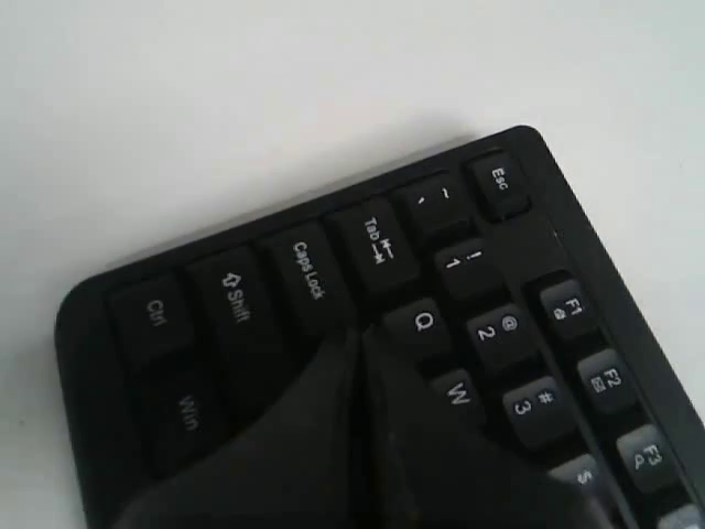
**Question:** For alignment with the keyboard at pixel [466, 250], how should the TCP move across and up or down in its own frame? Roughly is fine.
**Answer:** 28 millimetres right; 23 millimetres up

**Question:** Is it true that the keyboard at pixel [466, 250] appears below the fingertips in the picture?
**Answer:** no

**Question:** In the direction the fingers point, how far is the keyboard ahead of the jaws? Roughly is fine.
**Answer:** 29 millimetres

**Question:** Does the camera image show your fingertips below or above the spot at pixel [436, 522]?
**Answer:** above

